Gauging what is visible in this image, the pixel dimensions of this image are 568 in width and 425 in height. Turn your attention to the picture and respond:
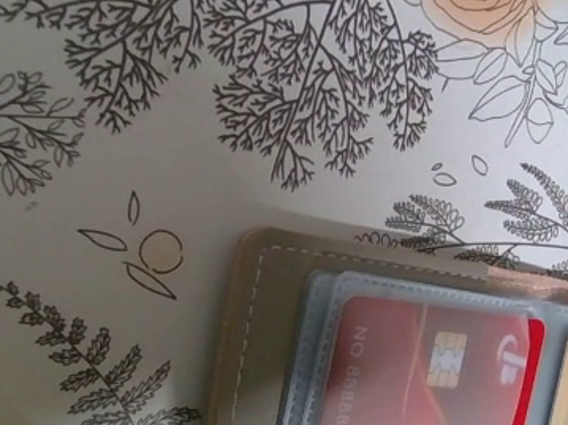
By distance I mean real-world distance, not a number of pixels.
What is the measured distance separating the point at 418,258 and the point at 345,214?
0.021 meters

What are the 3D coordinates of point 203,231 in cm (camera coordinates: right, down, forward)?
(-1.4, 0.3, 10.4)

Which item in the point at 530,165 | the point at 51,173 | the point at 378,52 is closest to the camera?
the point at 51,173

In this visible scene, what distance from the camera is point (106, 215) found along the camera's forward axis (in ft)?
0.315

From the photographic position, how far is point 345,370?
0.352 ft

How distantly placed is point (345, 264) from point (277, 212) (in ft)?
0.051

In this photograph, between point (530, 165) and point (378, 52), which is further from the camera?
point (530, 165)

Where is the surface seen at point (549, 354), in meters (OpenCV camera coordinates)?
(0.059, 0.032, 0.135)

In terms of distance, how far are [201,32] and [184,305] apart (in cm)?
4.5

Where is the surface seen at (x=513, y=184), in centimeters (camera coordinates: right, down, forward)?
(5.1, -0.6, 13.9)

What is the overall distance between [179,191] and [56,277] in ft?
0.077

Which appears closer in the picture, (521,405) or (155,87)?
(155,87)

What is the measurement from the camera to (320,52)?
0.368 ft

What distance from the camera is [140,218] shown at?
0.323 ft

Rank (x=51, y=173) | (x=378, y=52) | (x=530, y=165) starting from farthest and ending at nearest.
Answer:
(x=530, y=165) → (x=378, y=52) → (x=51, y=173)

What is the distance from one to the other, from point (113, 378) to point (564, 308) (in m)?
0.098

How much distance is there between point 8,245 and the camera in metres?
0.089

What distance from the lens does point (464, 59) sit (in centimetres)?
12.9

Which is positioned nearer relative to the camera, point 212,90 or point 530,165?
point 212,90

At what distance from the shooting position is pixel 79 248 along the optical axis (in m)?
0.094

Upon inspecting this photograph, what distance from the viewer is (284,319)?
0.349 feet

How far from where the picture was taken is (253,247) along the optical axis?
0.347ft
